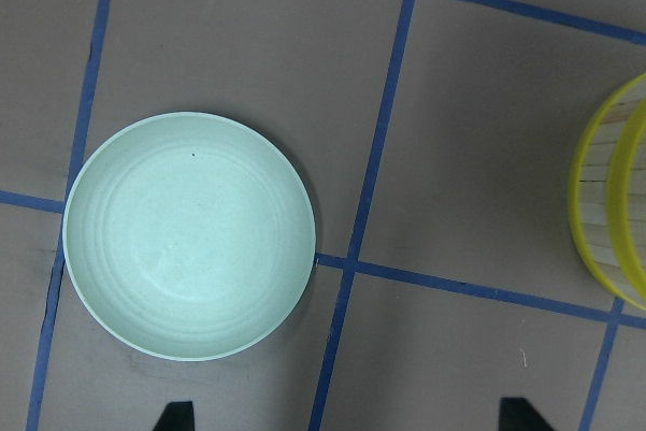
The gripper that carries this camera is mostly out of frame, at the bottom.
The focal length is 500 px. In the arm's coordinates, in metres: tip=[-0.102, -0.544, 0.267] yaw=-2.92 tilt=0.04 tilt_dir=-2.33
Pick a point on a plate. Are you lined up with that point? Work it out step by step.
Plate: at (189, 247)
Spot straight below the gripper: (310, 277)
Error right in the image ≈ -0.102 m
Error up in the image ≈ 0.023 m
Image right, in the arm's axes = (cos(yaw), sin(yaw)) = (cos(-2.92), sin(-2.92)) = (-0.976, -0.220)
Image up, in the arm's axes = (-sin(yaw), cos(yaw)) = (0.220, -0.976)
Move = error right · image right + error up · image up = -0.102 · (-0.976, -0.220) + 0.023 · (0.220, -0.976) = (0.105, 0.000) m
Goal = tip + move = (-0.102, -0.544) + (0.105, 0.000) = (0.003, -0.544) m
Distance to move = √(0.105² + 0.000²) = 0.105 m
Lined up (within 0.02 m)? 0.105 ≥ 0.02, so no
